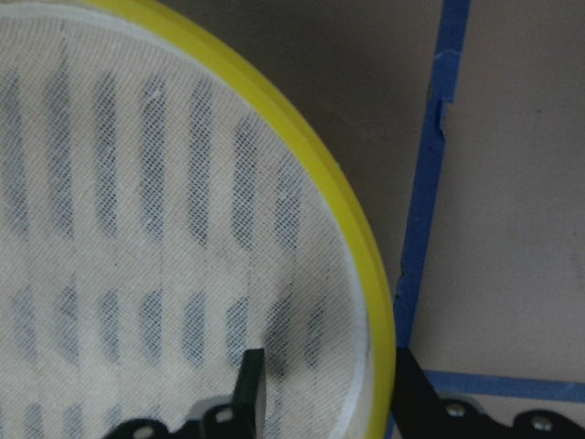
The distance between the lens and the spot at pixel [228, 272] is 14.5 centimeters.
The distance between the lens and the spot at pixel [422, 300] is 17.8 centimeters.
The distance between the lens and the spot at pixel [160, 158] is 13.6 centimeters.
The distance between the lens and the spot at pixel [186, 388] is 15.6 centimeters.
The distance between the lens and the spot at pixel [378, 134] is 16.3 centimeters.
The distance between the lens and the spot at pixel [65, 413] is 15.8 centimeters.
